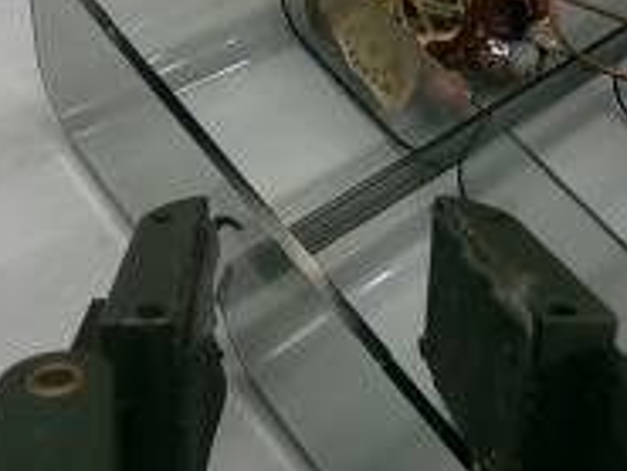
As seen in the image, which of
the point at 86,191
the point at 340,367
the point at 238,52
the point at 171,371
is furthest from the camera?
the point at 238,52

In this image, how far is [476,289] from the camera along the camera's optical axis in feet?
0.255

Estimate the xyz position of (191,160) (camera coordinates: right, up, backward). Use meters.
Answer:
(-0.017, 0.011, -0.103)

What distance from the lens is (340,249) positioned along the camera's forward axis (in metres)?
0.147

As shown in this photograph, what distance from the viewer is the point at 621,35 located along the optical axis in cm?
16.3

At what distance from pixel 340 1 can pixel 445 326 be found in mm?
94

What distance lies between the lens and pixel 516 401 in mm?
67

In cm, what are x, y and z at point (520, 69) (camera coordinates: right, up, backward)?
(4.7, 3.8, -17.0)

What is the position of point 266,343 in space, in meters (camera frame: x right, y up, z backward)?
(-0.008, -0.017, -0.115)

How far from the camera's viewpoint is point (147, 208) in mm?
129

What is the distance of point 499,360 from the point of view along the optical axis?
0.070 m

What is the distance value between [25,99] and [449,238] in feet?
0.335

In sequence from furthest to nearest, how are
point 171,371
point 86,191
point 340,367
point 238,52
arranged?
point 238,52
point 86,191
point 340,367
point 171,371

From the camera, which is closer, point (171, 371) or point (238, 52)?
point (171, 371)

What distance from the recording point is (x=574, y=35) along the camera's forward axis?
0.180 m

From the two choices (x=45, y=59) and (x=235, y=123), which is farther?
(x=235, y=123)

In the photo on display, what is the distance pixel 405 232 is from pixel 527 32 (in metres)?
0.058

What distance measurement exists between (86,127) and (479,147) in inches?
2.95

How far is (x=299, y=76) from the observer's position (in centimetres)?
16.7

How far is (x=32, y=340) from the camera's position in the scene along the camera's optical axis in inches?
4.91

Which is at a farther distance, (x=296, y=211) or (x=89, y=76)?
(x=296, y=211)

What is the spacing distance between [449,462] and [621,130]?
12.2 cm

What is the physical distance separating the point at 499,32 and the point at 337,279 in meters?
0.072
